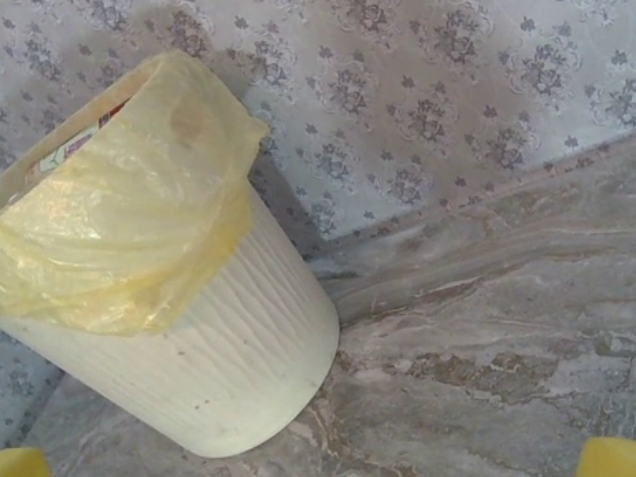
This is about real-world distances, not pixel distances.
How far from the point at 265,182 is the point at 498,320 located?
327mm

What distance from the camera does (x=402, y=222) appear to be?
630 millimetres

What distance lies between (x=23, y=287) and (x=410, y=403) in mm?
300

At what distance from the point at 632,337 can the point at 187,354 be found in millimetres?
324

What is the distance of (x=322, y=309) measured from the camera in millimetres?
527

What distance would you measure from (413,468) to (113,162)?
0.30m

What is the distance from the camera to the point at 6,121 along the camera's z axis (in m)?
0.67

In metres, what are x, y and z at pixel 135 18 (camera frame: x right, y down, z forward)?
(-0.186, -0.223, 0.549)

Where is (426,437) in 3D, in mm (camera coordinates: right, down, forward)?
(82, 151, 398)

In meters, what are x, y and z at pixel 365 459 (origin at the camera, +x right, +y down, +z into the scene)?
(0.037, 0.175, 0.413)

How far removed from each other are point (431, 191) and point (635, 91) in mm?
214

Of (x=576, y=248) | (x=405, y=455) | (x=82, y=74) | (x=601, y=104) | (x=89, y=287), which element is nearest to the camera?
(x=89, y=287)

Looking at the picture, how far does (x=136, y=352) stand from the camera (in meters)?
0.40

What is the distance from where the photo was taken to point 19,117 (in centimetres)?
66.3

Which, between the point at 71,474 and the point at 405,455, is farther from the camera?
the point at 71,474

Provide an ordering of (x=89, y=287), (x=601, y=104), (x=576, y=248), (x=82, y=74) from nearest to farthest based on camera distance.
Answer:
(x=89, y=287), (x=576, y=248), (x=601, y=104), (x=82, y=74)

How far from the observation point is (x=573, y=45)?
48.4 centimetres

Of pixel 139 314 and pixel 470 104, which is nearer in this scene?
pixel 139 314

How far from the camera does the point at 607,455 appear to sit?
8.4cm

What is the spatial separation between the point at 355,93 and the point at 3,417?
0.72 metres

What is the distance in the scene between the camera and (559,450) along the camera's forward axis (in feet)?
1.11

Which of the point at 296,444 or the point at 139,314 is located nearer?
the point at 139,314

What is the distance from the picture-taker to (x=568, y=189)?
0.51 meters
